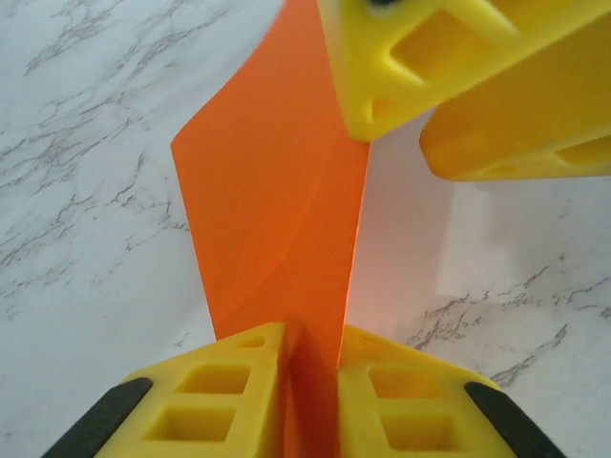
The point at (515, 92): more than 3 centimeters from the lens or not? Answer yes or no.
yes
delta depth the point at (91, 176) vs the point at (586, 179)? Answer in cm. A rough figure will do. Leave out the unit.
6
Relative to the camera, is the point at (98, 370) farther off than the point at (104, 176)? Answer yes or no.
no
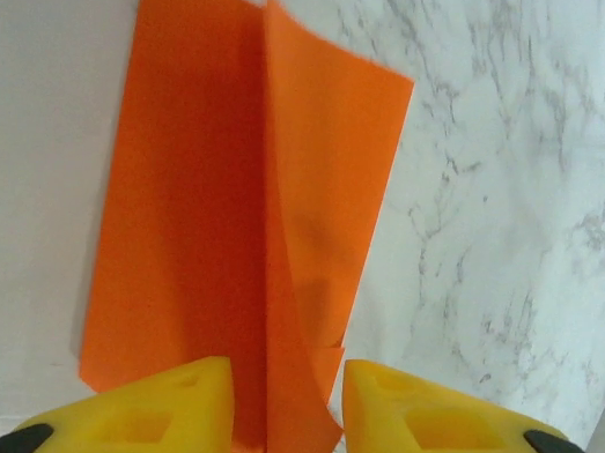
The point at (91, 429): more than 3 centimeters from the lens or not? Answer yes or no.
yes
delta depth the point at (580, 253) vs the point at (509, 259)? Answer in cm. A rough figure will do. Leave out the unit.
8
Relative to the camera, is the point at (14, 333) farther off than the point at (285, 340)? Answer yes or no.
no
